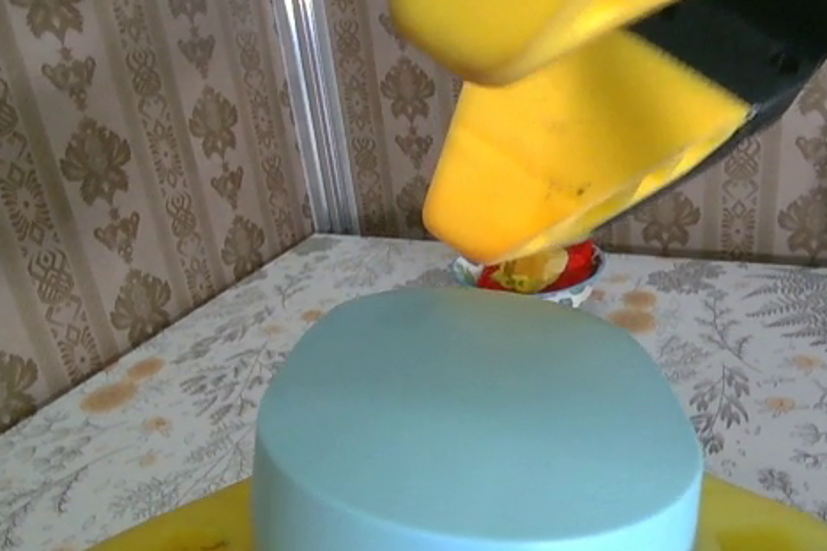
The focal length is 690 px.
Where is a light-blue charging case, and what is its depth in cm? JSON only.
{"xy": [479, 456], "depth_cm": 5.2}
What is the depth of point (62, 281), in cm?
54.8
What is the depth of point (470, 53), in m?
0.060
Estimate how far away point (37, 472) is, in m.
0.447
